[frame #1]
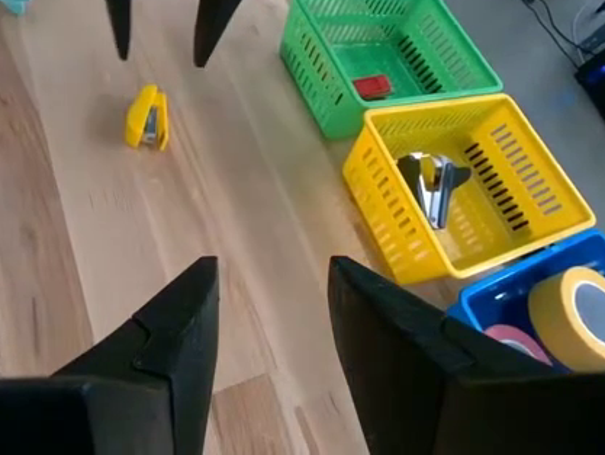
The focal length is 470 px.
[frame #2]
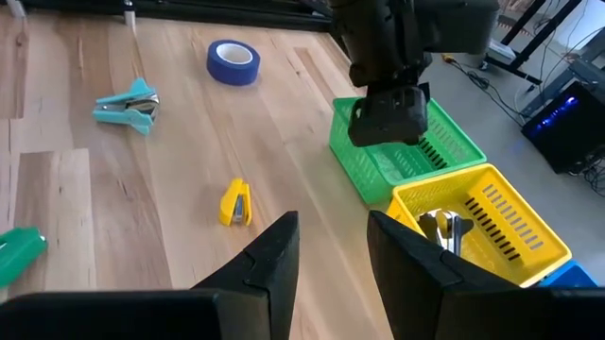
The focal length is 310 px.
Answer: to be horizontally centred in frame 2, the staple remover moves right.
